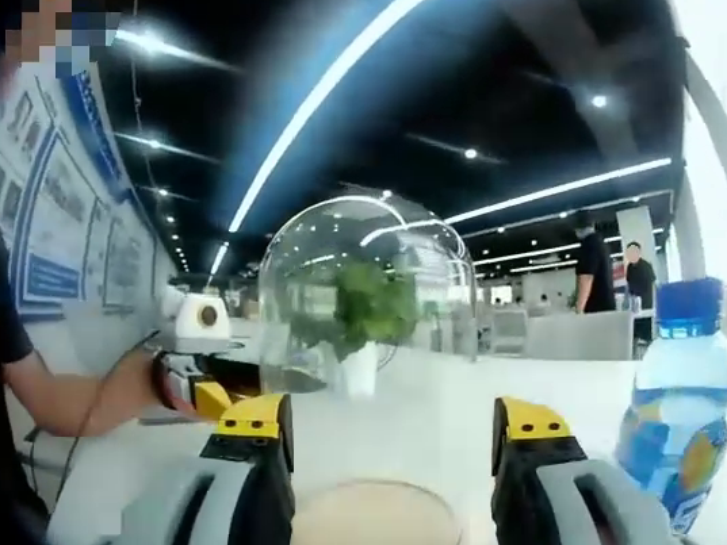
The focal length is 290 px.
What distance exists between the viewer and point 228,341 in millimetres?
294

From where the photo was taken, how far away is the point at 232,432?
0.074 m

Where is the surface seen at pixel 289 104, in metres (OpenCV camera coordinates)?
(-0.759, -1.603, 2.362)

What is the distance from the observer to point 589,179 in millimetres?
2904

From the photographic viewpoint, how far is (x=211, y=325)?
0.276 meters

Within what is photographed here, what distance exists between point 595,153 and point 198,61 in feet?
14.646

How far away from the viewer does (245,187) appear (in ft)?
12.271

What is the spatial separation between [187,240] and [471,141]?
18.374ft

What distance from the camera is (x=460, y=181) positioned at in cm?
352.9

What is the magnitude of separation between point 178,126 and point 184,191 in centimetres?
148.6

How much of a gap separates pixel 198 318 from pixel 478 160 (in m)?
3.498

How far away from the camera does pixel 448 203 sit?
4085mm

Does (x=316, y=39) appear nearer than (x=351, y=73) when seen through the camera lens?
Yes

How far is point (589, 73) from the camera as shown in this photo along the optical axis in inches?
58.30

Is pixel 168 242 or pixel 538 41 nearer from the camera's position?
pixel 538 41

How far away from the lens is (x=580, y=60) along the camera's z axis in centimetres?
139.3

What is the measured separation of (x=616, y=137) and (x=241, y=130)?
14.268 feet

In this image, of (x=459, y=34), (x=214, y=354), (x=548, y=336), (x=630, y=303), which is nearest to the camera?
(x=214, y=354)

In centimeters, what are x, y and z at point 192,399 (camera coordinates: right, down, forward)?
(-14.6, 10.7, 19.3)

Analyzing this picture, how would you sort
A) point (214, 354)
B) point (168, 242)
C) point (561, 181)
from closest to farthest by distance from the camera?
point (214, 354)
point (561, 181)
point (168, 242)

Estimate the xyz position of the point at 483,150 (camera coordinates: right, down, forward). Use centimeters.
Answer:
(137.5, -141.6, 289.3)

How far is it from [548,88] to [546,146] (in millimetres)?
917
